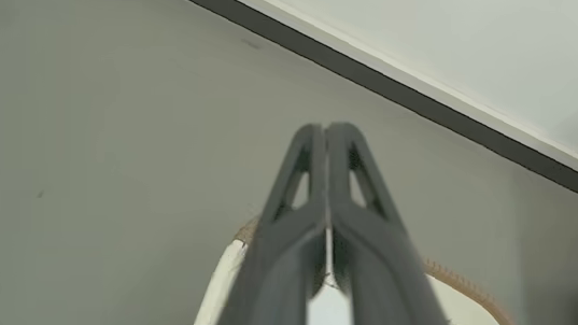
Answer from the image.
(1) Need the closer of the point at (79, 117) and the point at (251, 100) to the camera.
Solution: point at (79, 117)
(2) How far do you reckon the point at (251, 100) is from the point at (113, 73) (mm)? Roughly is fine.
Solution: 182
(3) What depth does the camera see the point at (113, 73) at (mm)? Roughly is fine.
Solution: 653
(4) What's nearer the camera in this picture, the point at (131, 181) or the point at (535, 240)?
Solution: point at (131, 181)
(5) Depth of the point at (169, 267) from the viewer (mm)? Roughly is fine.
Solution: 555
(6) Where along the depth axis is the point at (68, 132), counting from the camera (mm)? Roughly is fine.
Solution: 586
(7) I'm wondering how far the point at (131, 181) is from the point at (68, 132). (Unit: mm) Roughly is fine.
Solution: 88
